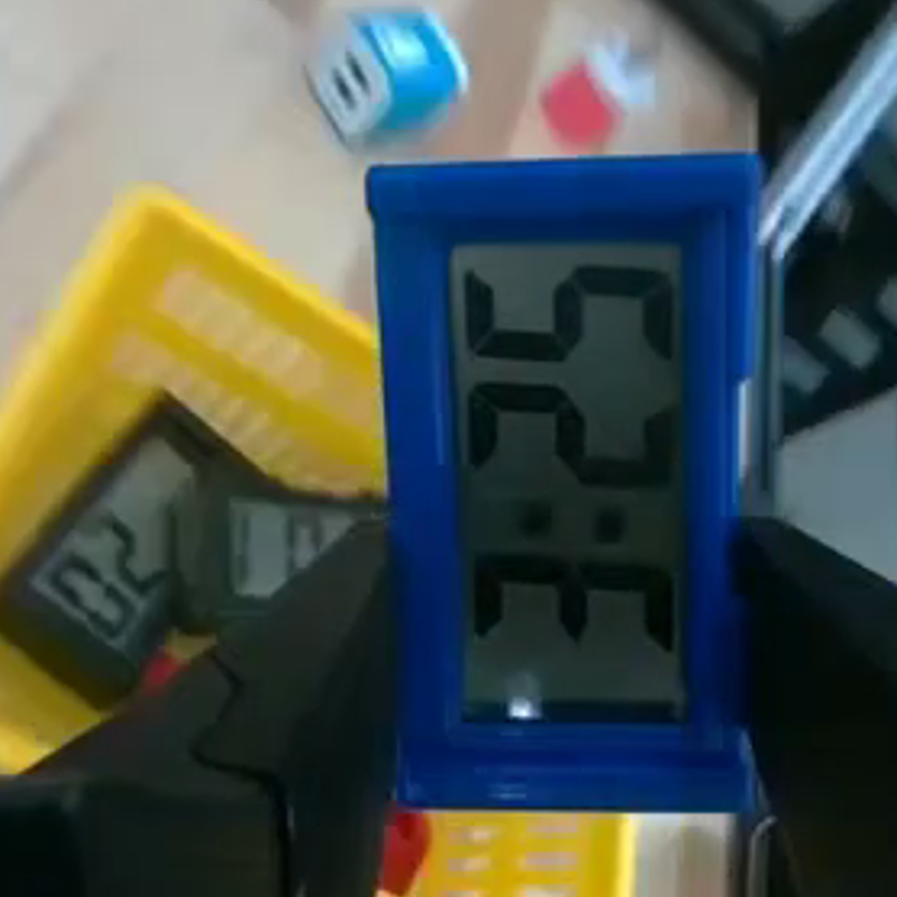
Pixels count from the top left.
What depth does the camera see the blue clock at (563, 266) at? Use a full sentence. From the viewpoint of this photo, the blue clock at (563, 266) is 9.6 centimeters away.
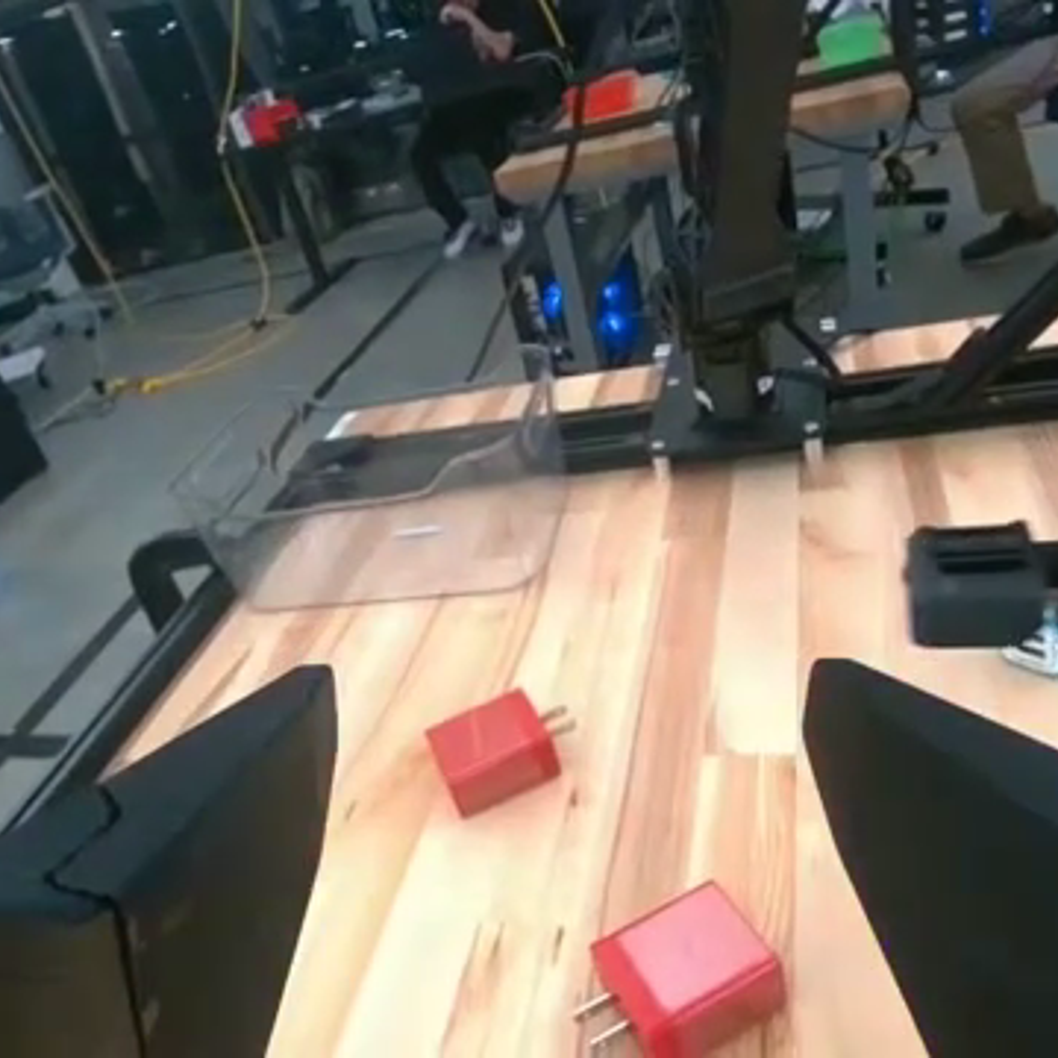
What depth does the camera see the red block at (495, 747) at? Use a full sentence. From the viewpoint of this photo, the red block at (495, 747) is 46.8 centimeters away.
